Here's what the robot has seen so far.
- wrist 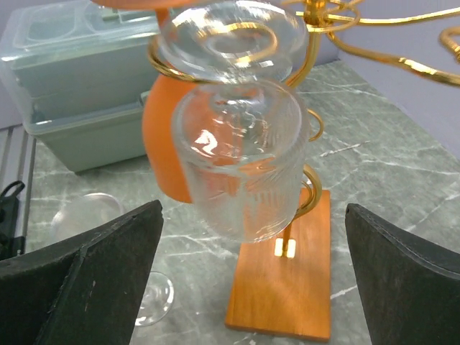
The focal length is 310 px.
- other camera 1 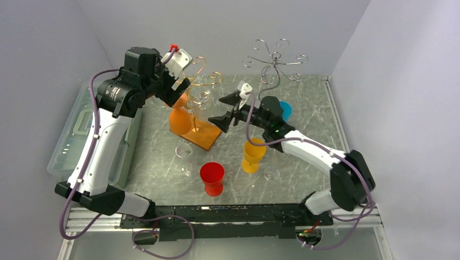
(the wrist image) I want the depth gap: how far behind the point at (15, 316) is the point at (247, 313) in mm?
about 296 millimetres
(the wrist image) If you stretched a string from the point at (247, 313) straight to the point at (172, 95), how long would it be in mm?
about 269 millimetres
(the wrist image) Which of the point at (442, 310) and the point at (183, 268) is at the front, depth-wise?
the point at (442, 310)
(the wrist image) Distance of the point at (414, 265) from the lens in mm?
about 76 millimetres
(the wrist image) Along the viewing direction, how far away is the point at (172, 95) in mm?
about 217 millimetres
